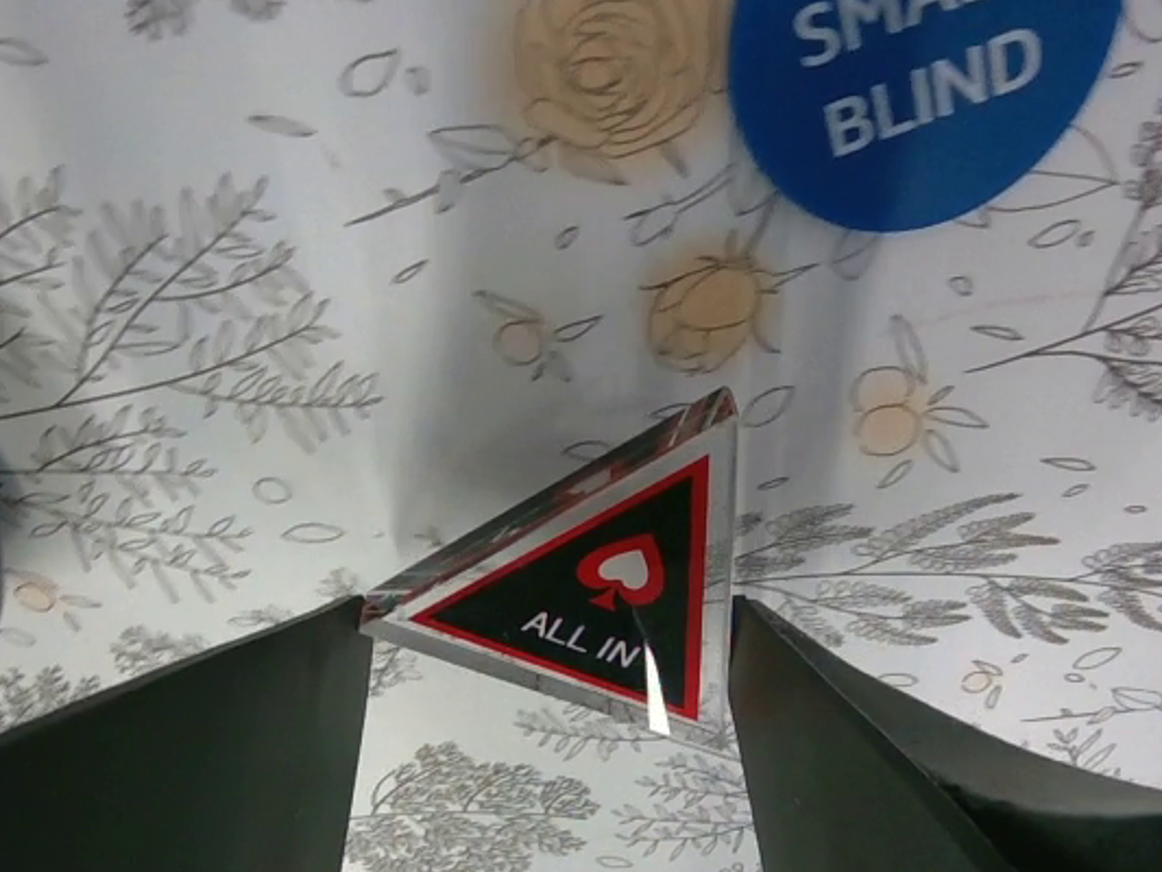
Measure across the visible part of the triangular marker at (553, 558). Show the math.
Physical size ≈ 4.5 cm
Edge pixels: (439, 553), (729, 566)
Size in the image = √((729 − 439)² + (566 − 553)²) = 290 px
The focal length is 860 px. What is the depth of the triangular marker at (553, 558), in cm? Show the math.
Distance from the camera = focal length × physical size ÷ size in the image = 860 × 4.5 ÷ 290 = 13.3 cm
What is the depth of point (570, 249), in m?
0.130
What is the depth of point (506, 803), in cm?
20.9
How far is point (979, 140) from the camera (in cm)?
11.5
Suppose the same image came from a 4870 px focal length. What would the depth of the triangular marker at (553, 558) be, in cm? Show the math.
Distance from the camera = focal length × physical size ÷ size in the image = 4870 × 4.5 ÷ 290 = 75.6 cm
